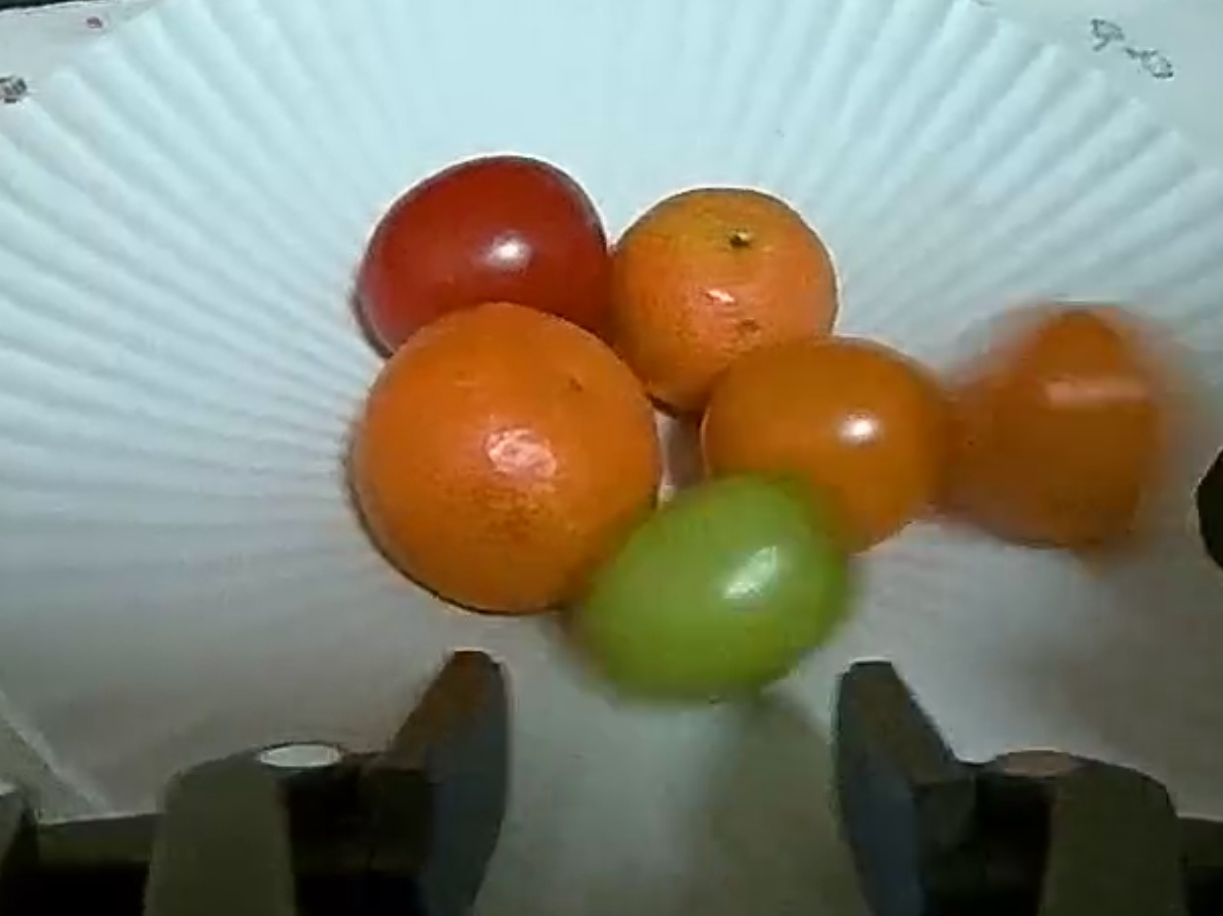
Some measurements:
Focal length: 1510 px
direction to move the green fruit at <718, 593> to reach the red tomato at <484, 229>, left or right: left
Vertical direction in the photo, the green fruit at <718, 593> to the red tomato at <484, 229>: up.
